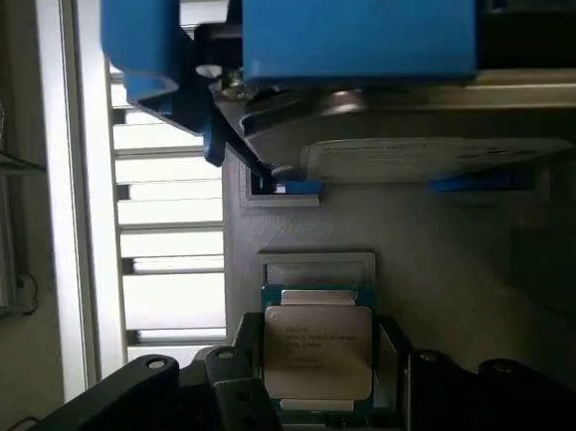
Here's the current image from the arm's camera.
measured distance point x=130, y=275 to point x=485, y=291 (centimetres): 18.5
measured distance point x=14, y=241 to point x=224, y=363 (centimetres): 113.1
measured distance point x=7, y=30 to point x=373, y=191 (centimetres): 120.7
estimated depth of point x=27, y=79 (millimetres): 1002
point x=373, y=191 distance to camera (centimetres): 19.5
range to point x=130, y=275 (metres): 0.211
